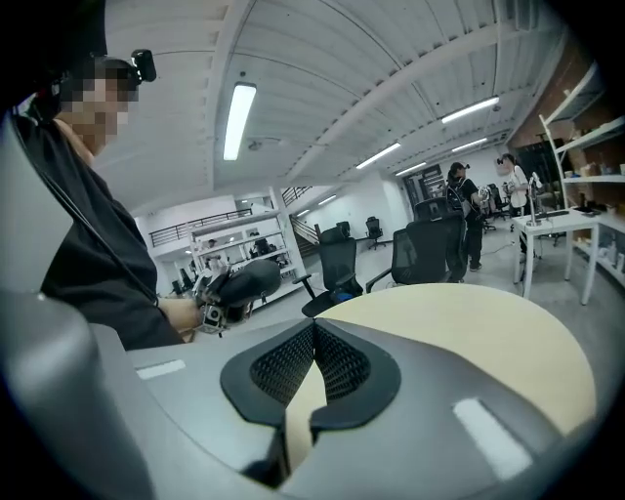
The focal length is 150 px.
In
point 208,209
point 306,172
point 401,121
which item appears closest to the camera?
point 401,121

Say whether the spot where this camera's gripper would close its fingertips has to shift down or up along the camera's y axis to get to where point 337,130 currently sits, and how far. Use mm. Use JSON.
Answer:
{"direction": "up", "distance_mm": 2088}

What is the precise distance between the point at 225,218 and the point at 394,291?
9274mm

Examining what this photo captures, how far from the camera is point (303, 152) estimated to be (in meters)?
2.855

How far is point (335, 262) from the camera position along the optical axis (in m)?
1.611

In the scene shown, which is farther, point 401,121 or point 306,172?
point 306,172

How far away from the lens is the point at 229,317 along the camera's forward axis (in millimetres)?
286

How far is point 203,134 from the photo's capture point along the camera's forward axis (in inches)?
54.79

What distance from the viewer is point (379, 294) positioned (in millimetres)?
744

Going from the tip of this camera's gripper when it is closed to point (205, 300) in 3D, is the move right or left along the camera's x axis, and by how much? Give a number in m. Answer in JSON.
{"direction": "left", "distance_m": 0.229}

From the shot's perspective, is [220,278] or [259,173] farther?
[259,173]

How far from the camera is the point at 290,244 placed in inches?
140.04

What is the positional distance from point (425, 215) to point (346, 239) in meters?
0.775

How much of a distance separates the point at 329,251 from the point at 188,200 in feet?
10.455

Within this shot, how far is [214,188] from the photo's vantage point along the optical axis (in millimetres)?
2781

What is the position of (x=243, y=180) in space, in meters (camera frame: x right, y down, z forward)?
(-1.706, -1.633, 3.156)

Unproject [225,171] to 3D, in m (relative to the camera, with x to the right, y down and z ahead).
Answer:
(-1.799, -1.542, 2.495)

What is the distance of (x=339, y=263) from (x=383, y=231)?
422.4cm

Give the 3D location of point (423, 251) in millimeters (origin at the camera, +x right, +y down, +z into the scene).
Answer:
(873, 29, 1023)

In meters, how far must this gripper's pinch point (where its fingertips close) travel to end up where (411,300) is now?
0.699

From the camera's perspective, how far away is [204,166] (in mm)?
2056

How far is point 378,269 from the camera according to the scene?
3543mm

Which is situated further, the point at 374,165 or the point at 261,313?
the point at 374,165

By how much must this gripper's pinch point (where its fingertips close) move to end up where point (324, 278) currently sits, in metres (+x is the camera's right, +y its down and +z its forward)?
(0.128, 0.315, 1.615)

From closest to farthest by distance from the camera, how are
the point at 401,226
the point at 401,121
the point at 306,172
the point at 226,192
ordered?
1. the point at 401,121
2. the point at 226,192
3. the point at 306,172
4. the point at 401,226

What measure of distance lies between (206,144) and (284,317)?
2.848 m

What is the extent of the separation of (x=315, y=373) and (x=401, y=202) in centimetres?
615.3
